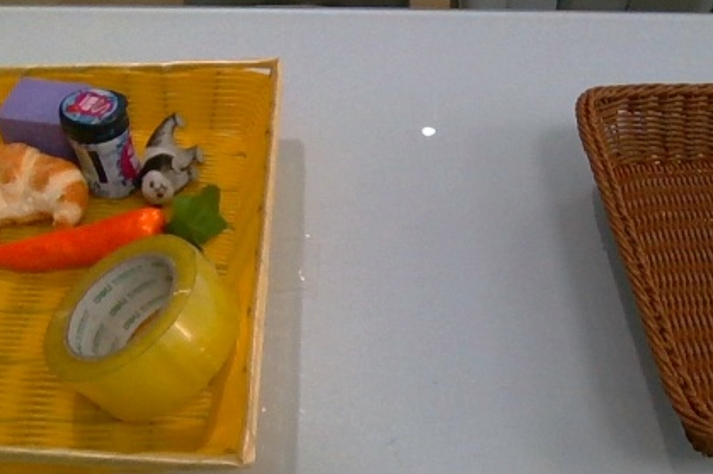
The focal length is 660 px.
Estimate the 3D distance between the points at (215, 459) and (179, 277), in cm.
11.2
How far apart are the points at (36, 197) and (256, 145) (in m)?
0.179
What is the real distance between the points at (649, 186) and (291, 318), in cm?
32.7
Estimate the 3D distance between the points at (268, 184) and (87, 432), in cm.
21.6
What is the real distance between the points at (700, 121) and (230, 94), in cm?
43.2
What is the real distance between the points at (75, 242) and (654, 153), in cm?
49.9
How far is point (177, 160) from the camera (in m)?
0.564
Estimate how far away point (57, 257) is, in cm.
50.4
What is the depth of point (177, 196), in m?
0.533
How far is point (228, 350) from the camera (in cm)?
42.1
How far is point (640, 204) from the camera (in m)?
0.561
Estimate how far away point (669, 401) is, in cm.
38.4
